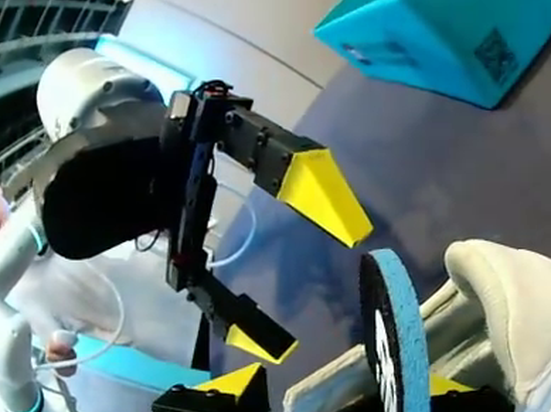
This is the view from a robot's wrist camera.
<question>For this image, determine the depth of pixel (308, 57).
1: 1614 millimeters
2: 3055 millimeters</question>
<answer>1: 1614 millimeters</answer>
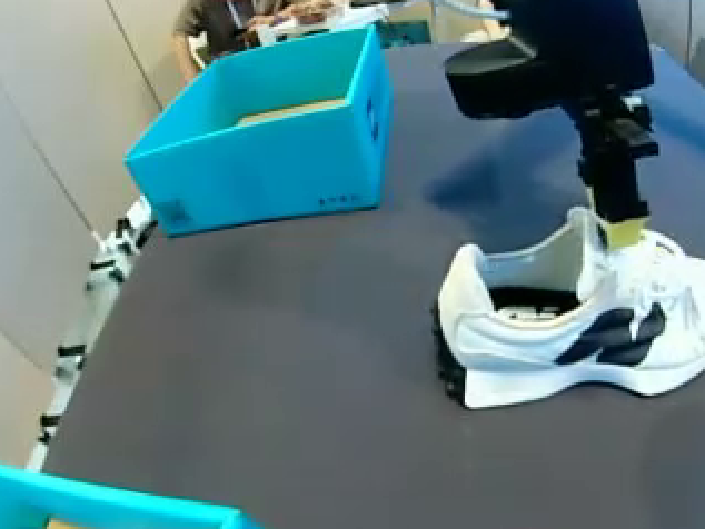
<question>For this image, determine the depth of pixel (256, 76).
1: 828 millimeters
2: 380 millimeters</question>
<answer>1: 828 millimeters</answer>
